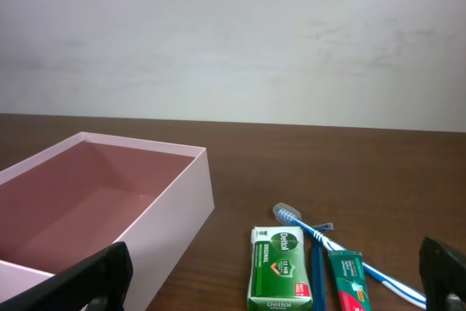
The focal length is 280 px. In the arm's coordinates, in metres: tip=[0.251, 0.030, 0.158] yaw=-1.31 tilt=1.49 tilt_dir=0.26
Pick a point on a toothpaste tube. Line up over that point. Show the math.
Toothpaste tube: at (345, 259)
Spot straight below the gripper: below the picture
Error right in the picture ~ 0.077 m
Error up in the picture ~ 0.129 m
Picture right, in the arm's axes = (cos(yaw), sin(yaw)) = (cos(-1.31), sin(-1.31)) = (0.258, -0.966)
Picture up, in the arm's axes = (-sin(yaw), cos(yaw)) = (0.966, 0.258)
Move = error right * picture right + error up * picture up = 0.077 * (0.258, -0.966) + 0.129 * (0.966, 0.258) = (0.144, -0.041) m
Goal = tip + move = (0.251, 0.030) + (0.144, -0.041) = (0.395, -0.011) m
Length of the move = sqrt(0.144**2 + (-0.041)**2) = 0.150 m
Lined up already (within 0.02 m)? 0.150 >= 0.02, so no
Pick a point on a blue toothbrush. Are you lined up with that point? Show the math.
Blue toothbrush: at (287, 215)
Spot straight below the gripper: below the picture
Error right in the picture ~ 0.023 m
Error up in the picture ~ 0.192 m
Picture right, in the arm's axes = (cos(yaw), sin(yaw)) = (cos(-1.31), sin(-1.31)) = (0.258, -0.966)
Picture up, in the arm's axes = (-sin(yaw), cos(yaw)) = (0.966, 0.258)
Move = error right * picture right + error up * picture up = 0.023 * (0.258, -0.966) + 0.192 * (0.966, 0.258) = (0.191, 0.027) m
Goal = tip + move = (0.251, 0.030) + (0.191, 0.027) = (0.442, 0.057) m
Length of the move = sqrt(0.191**2 + 0.027**2) = 0.193 m
Lined up (within 0.02 m)? 0.193 >= 0.02, so no
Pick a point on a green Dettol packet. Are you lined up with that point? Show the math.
Green Dettol packet: at (280, 292)
Spot straight below the gripper: below the picture
Error right in the picture ~ 0.009 m
Error up in the picture ~ 0.085 m
Picture right, in the arm's axes = (cos(yaw), sin(yaw)) = (cos(-1.31), sin(-1.31)) = (0.258, -0.966)
Picture up, in the arm's axes = (-sin(yaw), cos(yaw)) = (0.966, 0.258)
Move = error right * picture right + error up * picture up = 0.009 * (0.258, -0.966) + 0.085 * (0.966, 0.258) = (0.084, 0.013) m
Goal = tip + move = (0.251, 0.030) + (0.084, 0.013) = (0.335, 0.043) m
Length of the move = sqrt(0.084**2 + 0.013**2) = 0.085 m
Lined up (within 0.02 m)? 0.085 >= 0.02, so no
